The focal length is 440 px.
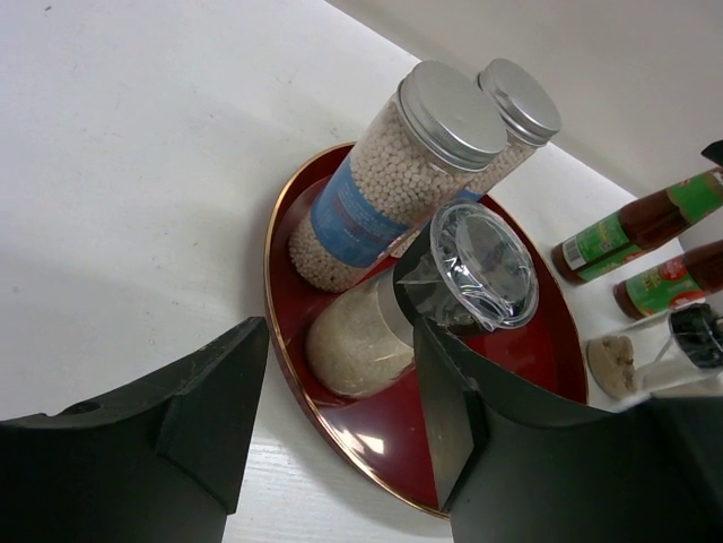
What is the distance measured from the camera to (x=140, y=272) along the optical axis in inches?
9.79

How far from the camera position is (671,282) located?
48.3 cm

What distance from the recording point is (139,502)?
68 mm

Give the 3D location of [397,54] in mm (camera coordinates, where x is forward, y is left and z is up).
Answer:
(527, -53, 268)

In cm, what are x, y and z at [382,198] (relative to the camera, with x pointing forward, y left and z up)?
(22.6, -1.5, 4.0)

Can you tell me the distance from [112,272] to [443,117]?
0.191m

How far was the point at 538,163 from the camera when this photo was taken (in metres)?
0.594

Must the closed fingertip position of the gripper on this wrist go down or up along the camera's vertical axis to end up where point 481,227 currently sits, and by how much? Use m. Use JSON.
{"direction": "up", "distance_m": 0.039}

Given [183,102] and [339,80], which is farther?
[339,80]

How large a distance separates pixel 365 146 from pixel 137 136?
0.163 metres

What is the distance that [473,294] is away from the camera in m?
0.175

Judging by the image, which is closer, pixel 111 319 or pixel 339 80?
pixel 111 319

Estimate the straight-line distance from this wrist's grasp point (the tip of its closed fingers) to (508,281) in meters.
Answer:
0.083

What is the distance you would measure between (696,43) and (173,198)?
64.8 centimetres

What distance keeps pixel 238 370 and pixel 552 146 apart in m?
0.660

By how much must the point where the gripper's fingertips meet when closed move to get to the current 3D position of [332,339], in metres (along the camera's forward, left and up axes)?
(0.104, 0.007, -0.019)

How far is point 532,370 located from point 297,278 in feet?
0.745

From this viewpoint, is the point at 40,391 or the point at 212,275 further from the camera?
the point at 212,275

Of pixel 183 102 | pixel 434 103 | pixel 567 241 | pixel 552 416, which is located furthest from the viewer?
pixel 567 241

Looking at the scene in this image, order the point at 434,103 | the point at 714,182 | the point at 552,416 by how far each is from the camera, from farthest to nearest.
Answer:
the point at 714,182 → the point at 434,103 → the point at 552,416

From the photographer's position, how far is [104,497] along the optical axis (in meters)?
0.060

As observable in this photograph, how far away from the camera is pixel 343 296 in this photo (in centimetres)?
26.1

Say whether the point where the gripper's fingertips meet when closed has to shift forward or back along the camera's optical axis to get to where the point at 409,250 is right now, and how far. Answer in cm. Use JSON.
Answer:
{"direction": "forward", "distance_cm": 4.9}

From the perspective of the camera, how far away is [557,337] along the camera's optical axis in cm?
41.1

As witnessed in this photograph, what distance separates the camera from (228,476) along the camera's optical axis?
0.362ft

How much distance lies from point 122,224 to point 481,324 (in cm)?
20.9

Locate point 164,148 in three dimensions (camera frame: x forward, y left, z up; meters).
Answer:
(0.295, 0.127, 0.087)
